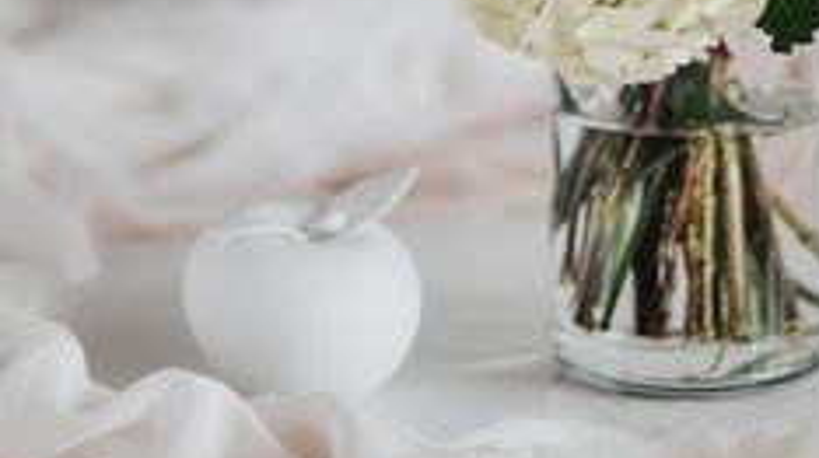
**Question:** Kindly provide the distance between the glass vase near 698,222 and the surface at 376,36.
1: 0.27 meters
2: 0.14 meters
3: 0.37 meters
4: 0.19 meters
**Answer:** 3: 0.37 meters

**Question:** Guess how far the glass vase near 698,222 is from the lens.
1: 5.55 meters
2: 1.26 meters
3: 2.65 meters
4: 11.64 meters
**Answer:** 2: 1.26 meters

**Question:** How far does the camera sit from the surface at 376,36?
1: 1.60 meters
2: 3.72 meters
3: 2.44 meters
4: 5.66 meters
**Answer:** 1: 1.60 meters

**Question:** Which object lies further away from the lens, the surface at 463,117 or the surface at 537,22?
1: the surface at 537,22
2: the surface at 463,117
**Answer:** 2: the surface at 463,117

